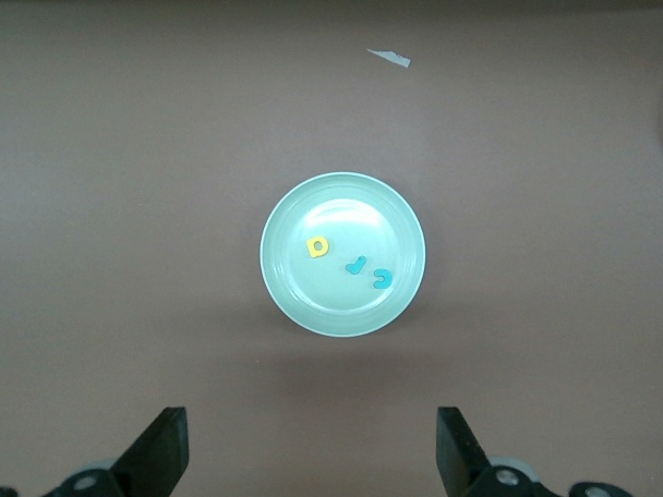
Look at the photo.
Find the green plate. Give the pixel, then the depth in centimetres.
(282, 285), 52 cm
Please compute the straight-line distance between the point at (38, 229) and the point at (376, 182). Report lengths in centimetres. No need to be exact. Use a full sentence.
Measured point to point, the point at (38, 229) and the point at (376, 182) are 43 cm apart.
